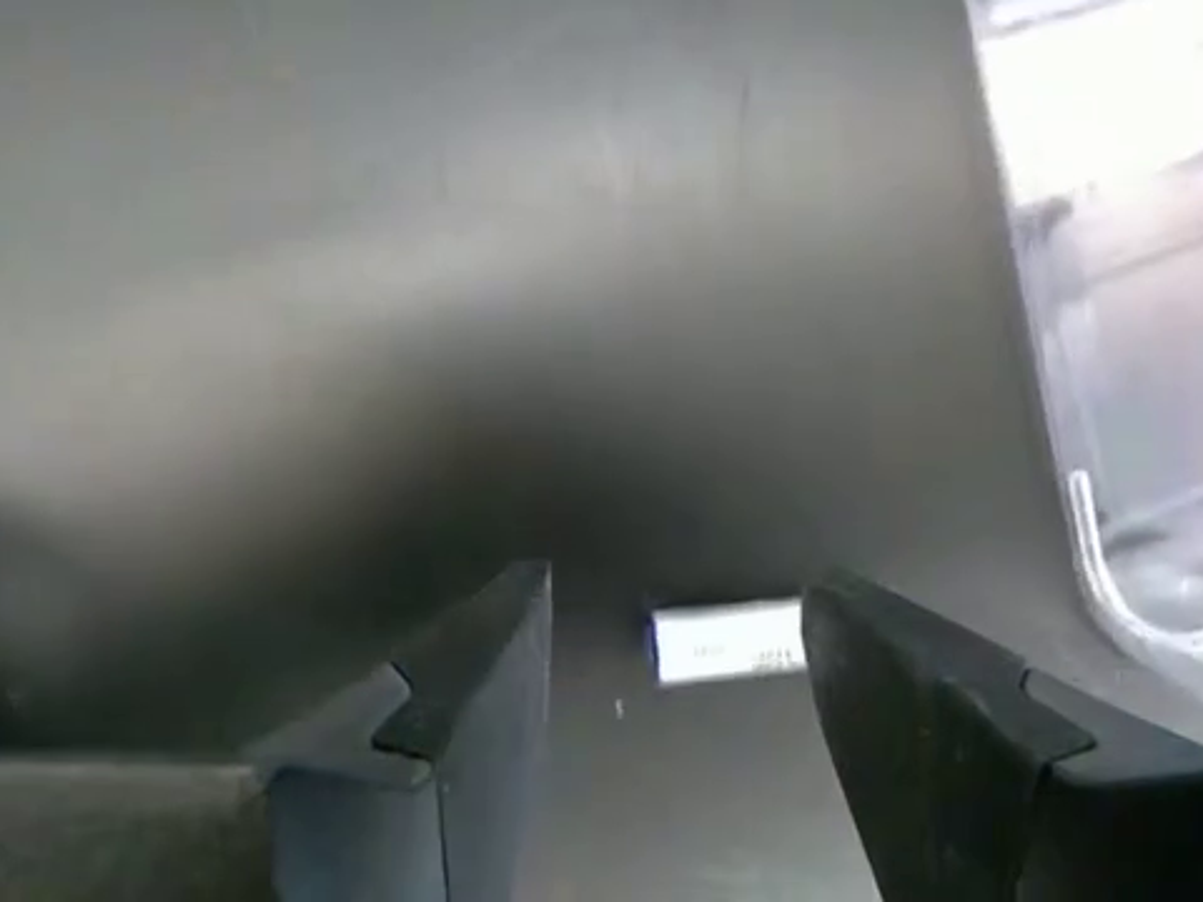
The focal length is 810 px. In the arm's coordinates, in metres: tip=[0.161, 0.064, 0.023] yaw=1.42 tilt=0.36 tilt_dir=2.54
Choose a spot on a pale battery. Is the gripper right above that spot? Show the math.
Pale battery: at (730, 642)
Where the gripper would land: (632, 567)
Error right in the picture ≈ 0.017 m
Error up in the picture ≈ -0.014 m
Picture right, in the arm's axes = (cos(yaw), sin(yaw)) = (cos(1.42), sin(1.42)) = (0.150, 0.989)
Picture up, in the arm's axes = (-sin(yaw), cos(yaw)) = (-0.989, 0.150)
Move = error right · picture right + error up · picture up = 0.017 · (0.150, 0.989) + (-0.014) · (-0.989, 0.150) = (0.016, 0.015) m
Goal = tip + move = (0.161, 0.064) + (0.016, 0.015) = (0.177, 0.079) m
Length of the move = √(0.016² + 0.015²) = 0.022 m
Lined up (within 0.02 m)? 0.022 ≥ 0.02, so no
